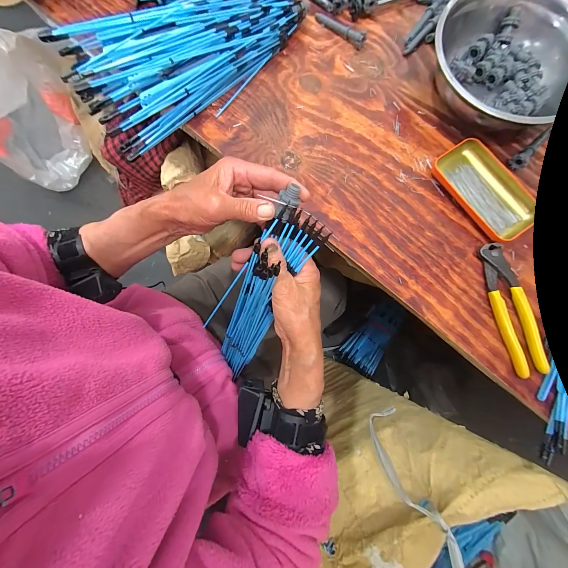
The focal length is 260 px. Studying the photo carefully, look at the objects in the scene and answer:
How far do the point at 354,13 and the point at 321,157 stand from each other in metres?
0.273

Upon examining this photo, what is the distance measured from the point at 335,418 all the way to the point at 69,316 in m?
0.542

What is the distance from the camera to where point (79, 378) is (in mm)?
186

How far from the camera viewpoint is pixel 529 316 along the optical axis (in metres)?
0.333

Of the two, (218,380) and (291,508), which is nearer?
(291,508)

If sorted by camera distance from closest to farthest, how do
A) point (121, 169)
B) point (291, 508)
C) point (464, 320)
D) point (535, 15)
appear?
point (291, 508)
point (464, 320)
point (535, 15)
point (121, 169)

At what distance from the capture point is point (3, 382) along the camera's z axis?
150mm

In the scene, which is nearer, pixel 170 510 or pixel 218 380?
pixel 170 510

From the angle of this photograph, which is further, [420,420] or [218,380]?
[420,420]

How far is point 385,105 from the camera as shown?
40.8cm

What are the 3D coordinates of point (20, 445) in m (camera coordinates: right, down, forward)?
(-0.144, 0.088, 0.144)

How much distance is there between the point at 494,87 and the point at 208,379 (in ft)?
2.030

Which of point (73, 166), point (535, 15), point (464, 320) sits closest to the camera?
point (464, 320)

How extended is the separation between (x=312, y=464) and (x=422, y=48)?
2.027 feet

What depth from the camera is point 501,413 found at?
2.503 feet

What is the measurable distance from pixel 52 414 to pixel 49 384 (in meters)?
0.019

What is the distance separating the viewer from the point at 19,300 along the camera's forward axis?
20.6cm

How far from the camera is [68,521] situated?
14.0cm

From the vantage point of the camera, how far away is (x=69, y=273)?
312mm

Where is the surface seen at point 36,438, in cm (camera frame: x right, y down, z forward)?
(-14.3, 8.9, 15.2)

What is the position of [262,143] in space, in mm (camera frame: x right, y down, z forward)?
(-31, -210, 391)

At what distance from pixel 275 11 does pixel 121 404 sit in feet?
1.818

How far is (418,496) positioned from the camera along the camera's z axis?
387 millimetres
